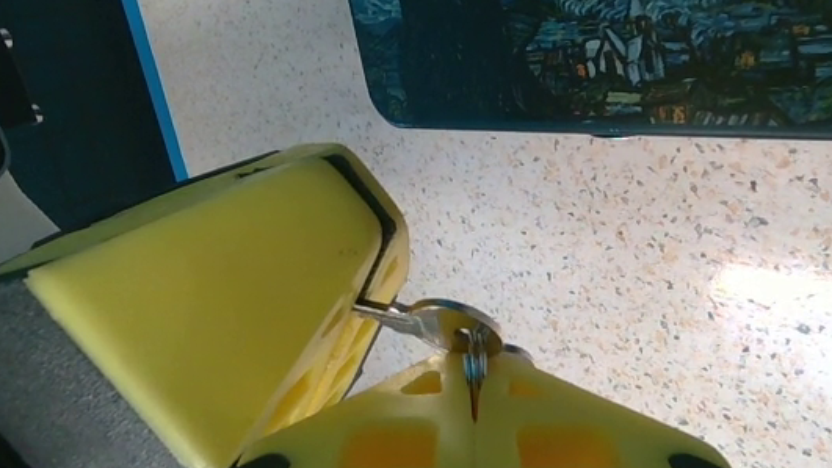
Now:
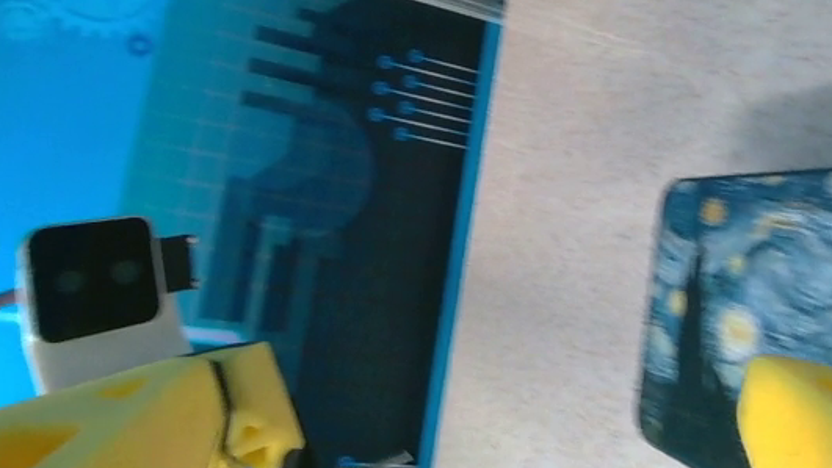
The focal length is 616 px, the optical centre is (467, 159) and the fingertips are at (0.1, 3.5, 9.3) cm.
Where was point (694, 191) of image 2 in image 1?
out of view
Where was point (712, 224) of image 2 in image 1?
out of view
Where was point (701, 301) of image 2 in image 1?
out of view
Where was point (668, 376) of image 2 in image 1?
[388, 13]
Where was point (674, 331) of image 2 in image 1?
out of view
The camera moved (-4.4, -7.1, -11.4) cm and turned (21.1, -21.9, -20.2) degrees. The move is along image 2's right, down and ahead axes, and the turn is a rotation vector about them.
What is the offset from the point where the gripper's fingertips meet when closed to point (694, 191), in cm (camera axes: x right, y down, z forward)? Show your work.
In image 1: out of view, so can't triangulate
Estimated depth ~ 29.3 cm
Right of the camera = (x - centre x) * depth / focal length = (694 - 467) * 29.3 / 616 = 10.8 cm
Down from the camera = (y - centre y) * depth / focal length = (191 - 159) * 29.3 / 616 = 1.5 cm
From the fingertips = (right, down, depth) - fingertips = (10.8, 1.5, 29.3) - (0.1, 3.5, 9.3) = (10.7, -2.0, 20.0) cm
Between the fingers? no
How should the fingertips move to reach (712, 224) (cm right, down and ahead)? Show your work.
In image 1: out of view, so can't triangulate
Estimated depth ~ 27.9 cm
Right of the camera = (x - centre x) * depth / focal length = (712 - 467) * 27.9 / 616 = 11.1 cm
Down from the camera = (y - centre y) * depth / focal length = (224 - 159) * 27.9 / 616 = 2.9 cm
From the fingertips = (right, down, depth) - fingertips = (11.1, 2.9, 27.9) - (0.1, 3.5, 9.3) = (11.0, -0.6, 18.6) cm
Between the fingers? no
